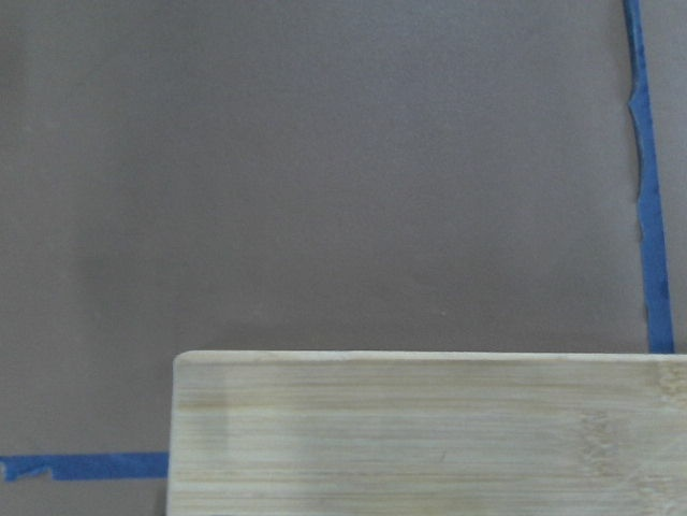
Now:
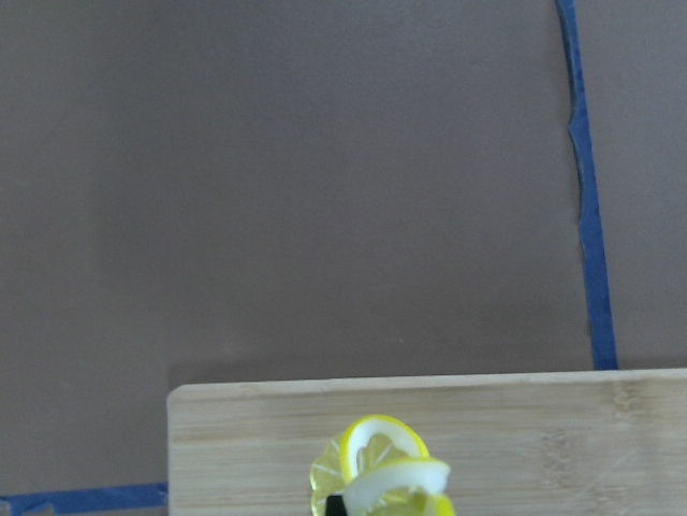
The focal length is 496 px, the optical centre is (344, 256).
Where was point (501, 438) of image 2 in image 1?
[537, 418]
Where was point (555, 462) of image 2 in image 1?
[595, 447]
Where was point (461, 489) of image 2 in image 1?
[491, 473]
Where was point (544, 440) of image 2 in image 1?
[584, 422]
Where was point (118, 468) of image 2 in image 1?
[114, 439]
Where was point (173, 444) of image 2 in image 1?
[178, 410]
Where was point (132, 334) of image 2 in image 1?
[139, 294]
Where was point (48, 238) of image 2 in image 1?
[56, 188]
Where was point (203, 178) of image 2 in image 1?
[225, 134]
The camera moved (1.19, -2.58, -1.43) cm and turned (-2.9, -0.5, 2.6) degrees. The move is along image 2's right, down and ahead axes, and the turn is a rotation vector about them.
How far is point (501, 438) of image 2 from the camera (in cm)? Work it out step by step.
In image 1: (537, 418)
Lens distortion: small
Without the rotation = (537, 418) rotated by (2.9, 0.5, -2.6) degrees = (546, 382)
Shift in y = 382 - 438 = -56 px
Pixels from centre = 382 - 256 = 126 px
Depth = (focal length × move down - pixels from centre × move ahead) / shift = (496 × (-2.58) - 126 × (-1.43)) / (-56) = (-1279.68 - (-180.18)) / (-56) = -1099.5 / (-56) = 19.6 cm
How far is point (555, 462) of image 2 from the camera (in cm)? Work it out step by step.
In image 1: (595, 447)
Lens distortion: small
Without the rotation = (595, 447) rotated by (2.9, 0.5, -2.6) degrees = (604, 408)
Shift in y = 408 - 462 = -54 px
Pixels from centre = 408 - 256 = 152 px
Depth = (focal length × move down - pixels from centre × move ahead) / shift = (496 × (-2.58) - 152 × (-1.43)) / (-54) = (-1279.68 - (-217.36)) / (-54) = -1062.32 / (-54) = 19.7 cm
